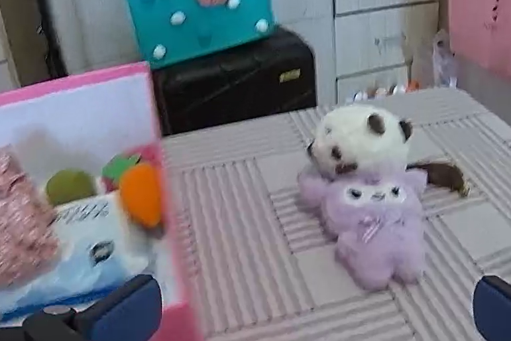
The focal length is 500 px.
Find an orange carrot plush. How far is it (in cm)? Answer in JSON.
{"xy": [138, 185], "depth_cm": 36.5}
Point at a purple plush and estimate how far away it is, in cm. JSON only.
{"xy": [374, 215], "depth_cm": 36.0}
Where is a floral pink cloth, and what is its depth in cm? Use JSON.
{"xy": [9, 242], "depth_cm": 28.5}
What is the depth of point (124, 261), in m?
0.32
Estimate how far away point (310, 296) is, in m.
0.34
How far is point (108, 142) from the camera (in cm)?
43.9
